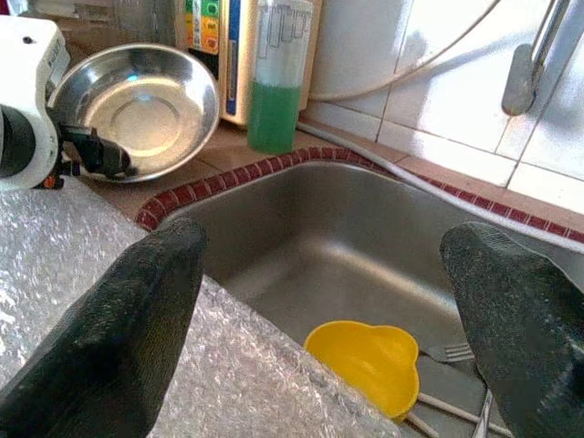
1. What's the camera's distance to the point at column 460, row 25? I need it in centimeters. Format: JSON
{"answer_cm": 44.6}
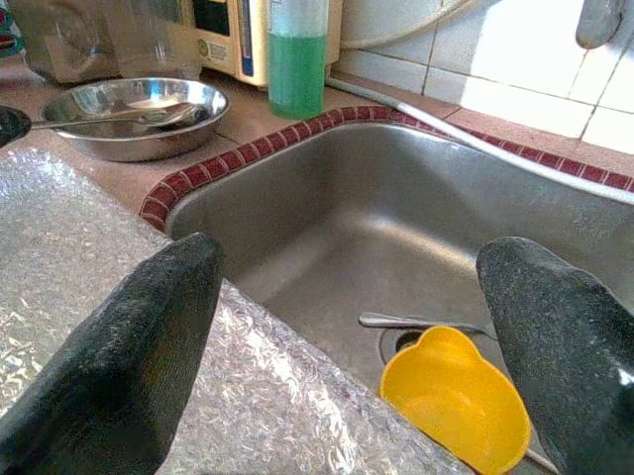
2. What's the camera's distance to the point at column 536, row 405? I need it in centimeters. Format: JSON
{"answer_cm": 7.5}
